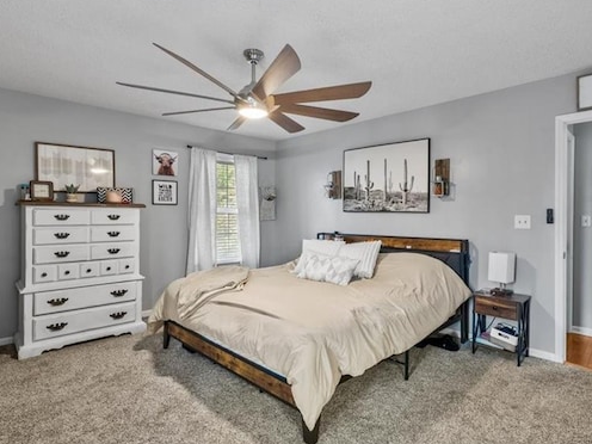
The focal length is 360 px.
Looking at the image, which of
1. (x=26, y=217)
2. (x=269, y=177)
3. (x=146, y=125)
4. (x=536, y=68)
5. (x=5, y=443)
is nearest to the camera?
(x=5, y=443)

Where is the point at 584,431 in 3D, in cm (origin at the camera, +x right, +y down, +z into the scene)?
(171, 124, 206)

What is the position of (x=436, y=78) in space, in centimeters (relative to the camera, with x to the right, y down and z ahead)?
(124, -127, 310)

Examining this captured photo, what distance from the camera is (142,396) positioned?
8.67ft

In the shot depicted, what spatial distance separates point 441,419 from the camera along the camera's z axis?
7.35 ft

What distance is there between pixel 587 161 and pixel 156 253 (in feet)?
16.5

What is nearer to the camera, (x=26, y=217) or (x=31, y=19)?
(x=31, y=19)

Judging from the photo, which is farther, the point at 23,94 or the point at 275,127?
the point at 275,127

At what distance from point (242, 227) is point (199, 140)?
53.2 inches

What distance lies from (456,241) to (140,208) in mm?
3377

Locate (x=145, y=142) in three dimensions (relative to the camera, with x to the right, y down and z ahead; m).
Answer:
(-1.83, -0.97, 4.52)

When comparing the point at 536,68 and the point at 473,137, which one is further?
the point at 473,137

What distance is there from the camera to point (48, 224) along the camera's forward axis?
352cm

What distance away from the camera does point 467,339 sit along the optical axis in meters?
3.52

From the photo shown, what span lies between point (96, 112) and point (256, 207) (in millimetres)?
2302

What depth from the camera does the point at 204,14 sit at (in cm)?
220

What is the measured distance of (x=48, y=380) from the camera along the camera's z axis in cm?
293

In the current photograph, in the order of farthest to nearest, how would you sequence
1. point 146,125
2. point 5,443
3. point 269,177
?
point 269,177
point 146,125
point 5,443

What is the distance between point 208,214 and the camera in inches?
196

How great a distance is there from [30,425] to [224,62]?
276 cm

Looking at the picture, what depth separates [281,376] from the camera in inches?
85.3

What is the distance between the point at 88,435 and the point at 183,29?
8.40 ft

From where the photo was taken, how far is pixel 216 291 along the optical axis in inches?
117
